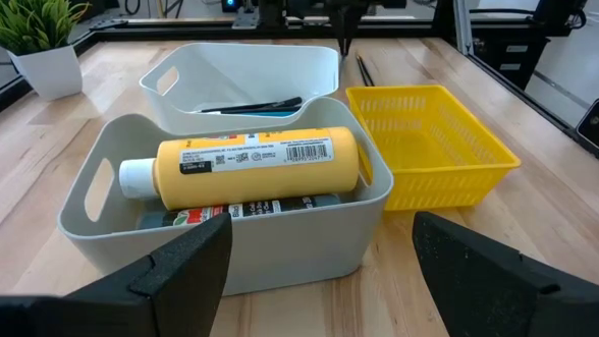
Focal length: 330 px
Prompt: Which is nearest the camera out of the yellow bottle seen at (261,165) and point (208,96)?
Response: Pretty sure it's the yellow bottle seen at (261,165).

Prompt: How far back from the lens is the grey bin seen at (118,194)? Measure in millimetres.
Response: The camera is 234 millimetres from the grey bin seen at (118,194).

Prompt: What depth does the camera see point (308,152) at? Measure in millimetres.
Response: Roughly 224 millimetres from the viewpoint.

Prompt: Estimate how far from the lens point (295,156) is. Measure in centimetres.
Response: 22.2 centimetres or so.

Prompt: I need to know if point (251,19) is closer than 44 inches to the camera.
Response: Yep.

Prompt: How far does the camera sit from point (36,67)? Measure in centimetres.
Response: Somewhere near 42.4 centimetres.

